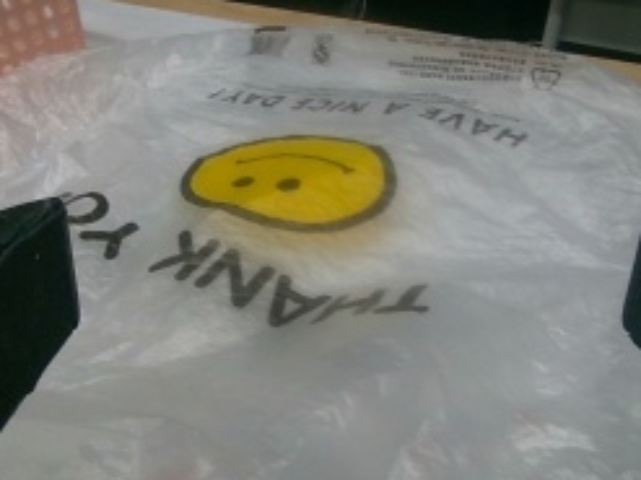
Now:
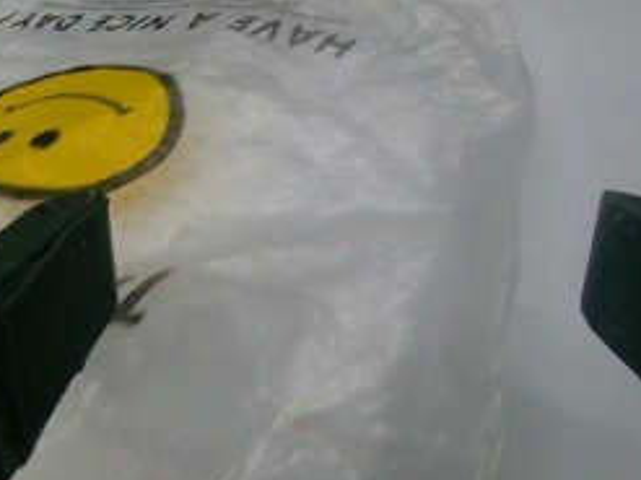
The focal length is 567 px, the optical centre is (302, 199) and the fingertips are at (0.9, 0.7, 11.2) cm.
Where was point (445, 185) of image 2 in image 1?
[620, 251]
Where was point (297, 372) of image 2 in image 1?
[529, 369]
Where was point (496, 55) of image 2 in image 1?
out of view
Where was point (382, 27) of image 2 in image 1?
[549, 126]
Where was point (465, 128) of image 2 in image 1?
[633, 208]
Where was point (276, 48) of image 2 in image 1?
[461, 134]
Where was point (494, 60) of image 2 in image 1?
out of view
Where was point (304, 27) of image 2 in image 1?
[483, 120]
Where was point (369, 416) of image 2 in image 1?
[594, 406]
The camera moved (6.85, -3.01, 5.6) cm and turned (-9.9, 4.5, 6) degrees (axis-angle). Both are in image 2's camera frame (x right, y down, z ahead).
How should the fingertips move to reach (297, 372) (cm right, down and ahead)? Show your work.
In image 1: (529, 369)
Lens distortion: small
Without the rotation = (529, 369) rotated by (9.9, -4.5, -6) degrees = (483, 243)
Disparity in x = 483 − 297 = 186 px
Pixels from centre = 483 − 302 = 181 px
Depth = (focal length × move right − pixels from centre × move ahead) / disparity = (567 × 6.85 − 181 × 5.6) / 186 = (3883.95 − 1013.6) / 186 = 2870.35 / 186 = 15.4 cm
Right of the camera = (x − centre x) × depth / focal length = (297 − 302) × 15.4 / 567 = -0.1 cm
Down from the camera = (y − centre y) × depth / focal length = (372 − 199) × 15.4 / 567 = 4.7 cm
Offset = (right, down, depth) − fingertips = (-0.1, 4.7, 15.4) − (0.9, 0.7, 11.2) = (-1.0, 4.0, 4.2) cm
Would closing now pinch that exact spot? no
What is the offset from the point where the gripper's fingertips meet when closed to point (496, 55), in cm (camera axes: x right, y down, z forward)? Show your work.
In image 1: out of view, so can't triangulate
Estimated depth ≈ 22.9 cm
Right of the camera = (x − centre x) × depth / focal length = (496 − 302) × 22.9 / 567 = 7.8 cm
Down from the camera = (y − centre y) × depth / focal length = (55 − 199) × 22.9 / 567 = -5.8 cm
Offset = (right, down, depth) − fingertips = (7.8, -5.8, 22.9) − (0.9, 0.7, 11.2) = (6.9, -6.5, 11.7) cm
Would closing now pinch that exact spot? no
